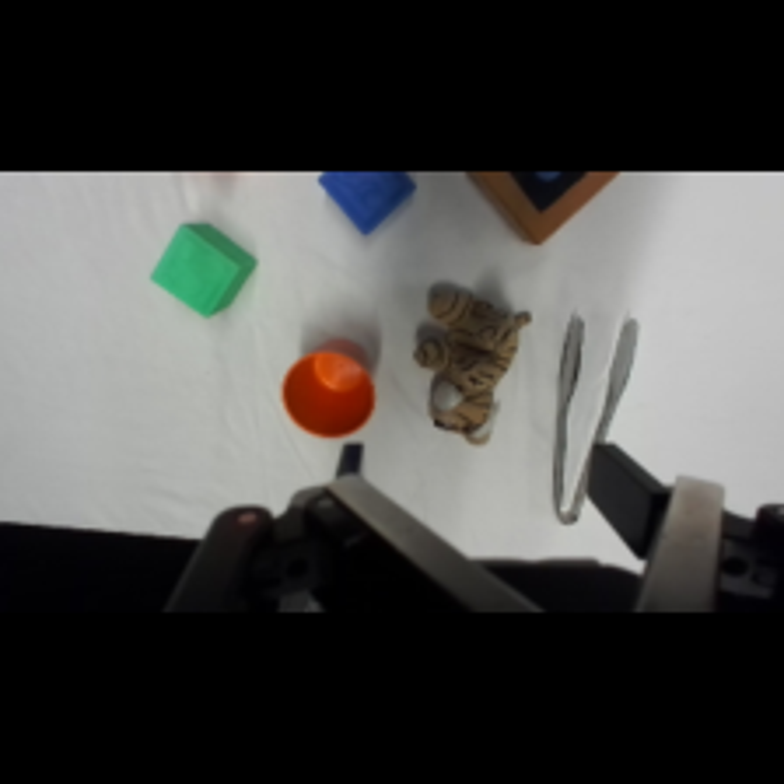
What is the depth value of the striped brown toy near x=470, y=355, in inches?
Approx. 15.2in
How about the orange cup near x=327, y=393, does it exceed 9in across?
No
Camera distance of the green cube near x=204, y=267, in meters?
Approx. 0.359m
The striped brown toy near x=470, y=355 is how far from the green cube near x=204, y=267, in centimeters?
Approx. 24.3cm
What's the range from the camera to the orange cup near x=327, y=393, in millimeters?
Approx. 437mm
